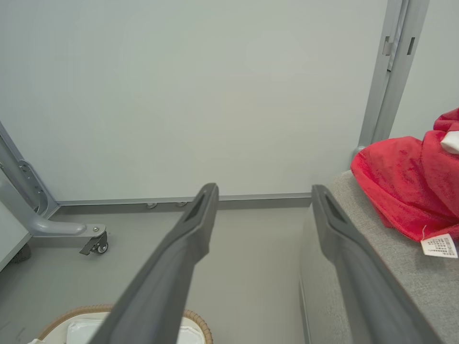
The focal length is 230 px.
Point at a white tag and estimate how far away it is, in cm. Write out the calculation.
Position in the image: (438, 245)
Endpoints: (424, 253), (454, 244)
Apparent span = √((454 − 424)² + (253 − 244)²) = 31 px
Real span ≈ 2.9 cm
Distance from the camera = focal length × real span ÷ apparent span = 230 × 2.9 ÷ 31 = 21.5 cm
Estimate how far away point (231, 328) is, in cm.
49.4
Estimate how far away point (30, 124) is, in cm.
59.8
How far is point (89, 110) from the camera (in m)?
0.58
